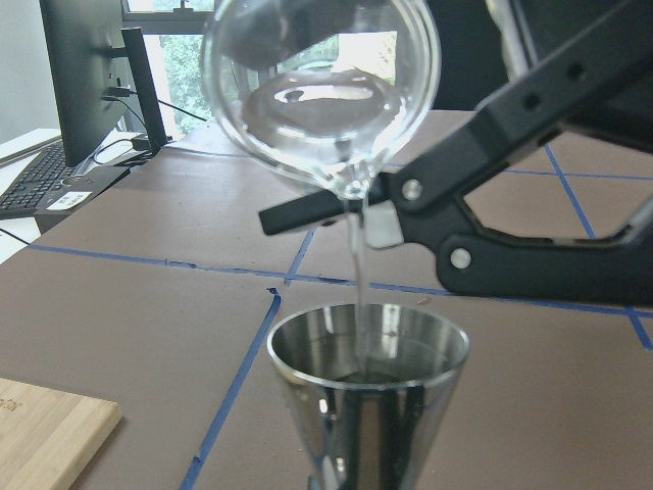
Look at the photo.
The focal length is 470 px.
Q1. Between the spot at (20, 148) and the spot at (482, 357), which is nearer the lens?
A1. The spot at (482, 357) and the spot at (20, 148) differ in depth, and the closer of them is the spot at (482, 357).

Q2. Given the spot at (69, 58) and the spot at (140, 258), return the one closer to the camera.
A2. Of the spot at (69, 58) and the spot at (140, 258), the lower depth value goes to the spot at (140, 258).

Q3. So how far away from us is the spot at (85, 222) in this picture in cm?
A3. Along the camera's viewing axis, the spot at (85, 222) is 75.0 centimetres out.

Q4. Is the spot at (194, 194) nearer the camera than the spot at (90, 245) is?
A4. no

